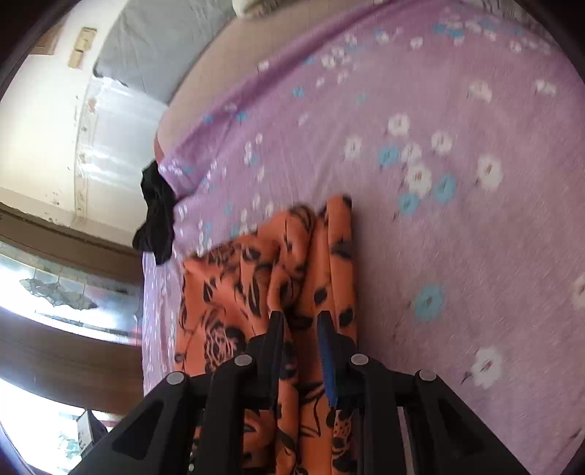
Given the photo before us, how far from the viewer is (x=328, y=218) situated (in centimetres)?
16.0

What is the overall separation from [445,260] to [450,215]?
3.0cm

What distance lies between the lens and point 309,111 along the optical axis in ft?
0.860

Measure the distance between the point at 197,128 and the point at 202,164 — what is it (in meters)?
0.106

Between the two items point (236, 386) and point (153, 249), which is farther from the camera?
point (153, 249)

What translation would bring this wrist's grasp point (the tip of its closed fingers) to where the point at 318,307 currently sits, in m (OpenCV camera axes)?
(0.013, -0.004, 0.012)

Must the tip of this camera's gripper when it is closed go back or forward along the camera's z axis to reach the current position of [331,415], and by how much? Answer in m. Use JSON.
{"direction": "back", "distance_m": 0.021}

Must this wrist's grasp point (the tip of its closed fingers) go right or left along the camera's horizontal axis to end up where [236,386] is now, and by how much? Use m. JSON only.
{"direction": "left", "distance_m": 0.020}

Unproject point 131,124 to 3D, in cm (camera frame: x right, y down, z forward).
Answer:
(-146.9, -118.9, 132.4)

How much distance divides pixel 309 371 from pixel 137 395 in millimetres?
1289

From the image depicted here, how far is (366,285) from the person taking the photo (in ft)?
0.498

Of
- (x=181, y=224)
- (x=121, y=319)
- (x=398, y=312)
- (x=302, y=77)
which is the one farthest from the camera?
(x=121, y=319)

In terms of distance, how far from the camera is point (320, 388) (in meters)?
0.123

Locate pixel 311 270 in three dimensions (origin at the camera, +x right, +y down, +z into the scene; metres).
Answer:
(0.010, 0.009, 0.155)

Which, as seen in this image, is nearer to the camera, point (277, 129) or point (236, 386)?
point (236, 386)

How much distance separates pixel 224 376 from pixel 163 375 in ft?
1.701

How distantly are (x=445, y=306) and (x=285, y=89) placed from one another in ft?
1.292

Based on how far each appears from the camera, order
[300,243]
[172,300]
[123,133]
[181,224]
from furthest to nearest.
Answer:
[123,133]
[181,224]
[172,300]
[300,243]

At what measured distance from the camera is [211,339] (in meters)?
0.193

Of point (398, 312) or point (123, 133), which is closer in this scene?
point (398, 312)

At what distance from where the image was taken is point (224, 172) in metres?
0.406

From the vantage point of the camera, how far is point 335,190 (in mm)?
196

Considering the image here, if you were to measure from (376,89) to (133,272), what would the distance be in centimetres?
145.6

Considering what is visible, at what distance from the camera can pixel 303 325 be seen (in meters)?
0.148

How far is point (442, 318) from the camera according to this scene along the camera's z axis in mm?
107

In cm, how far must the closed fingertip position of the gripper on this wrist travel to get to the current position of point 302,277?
3.5

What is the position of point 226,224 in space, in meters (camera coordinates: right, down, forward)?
(-0.110, -0.052, 0.341)
